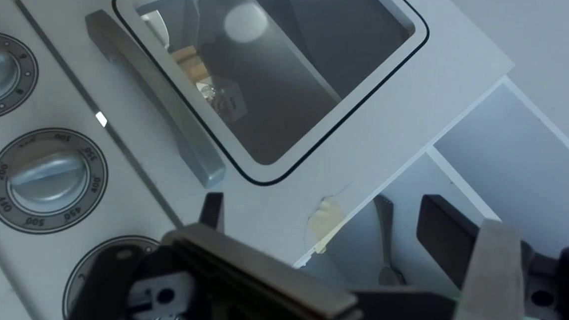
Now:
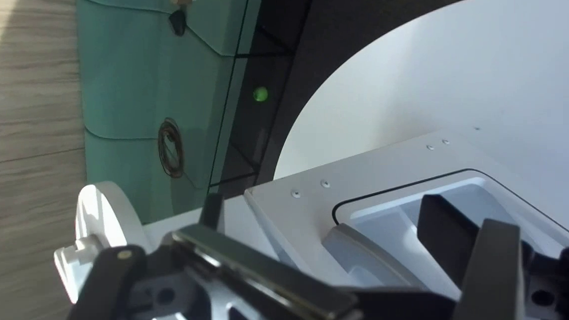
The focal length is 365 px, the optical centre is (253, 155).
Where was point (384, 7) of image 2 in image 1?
out of view
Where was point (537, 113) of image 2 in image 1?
out of view
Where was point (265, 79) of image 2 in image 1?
out of view
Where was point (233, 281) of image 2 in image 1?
on the gripper
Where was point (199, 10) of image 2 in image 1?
out of view
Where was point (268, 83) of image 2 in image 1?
out of view
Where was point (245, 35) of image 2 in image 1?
out of view
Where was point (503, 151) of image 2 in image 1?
out of view
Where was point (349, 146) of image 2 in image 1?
out of view
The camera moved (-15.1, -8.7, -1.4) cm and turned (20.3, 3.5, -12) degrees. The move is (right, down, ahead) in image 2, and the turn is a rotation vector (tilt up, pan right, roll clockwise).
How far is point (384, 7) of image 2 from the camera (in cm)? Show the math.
Match in image 1: out of view, so can't triangulate
Estimated depth ≈ 139.1 cm
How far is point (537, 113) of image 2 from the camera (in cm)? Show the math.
Match in image 1: out of view, so can't triangulate
Estimated depth ≈ 41.1 cm
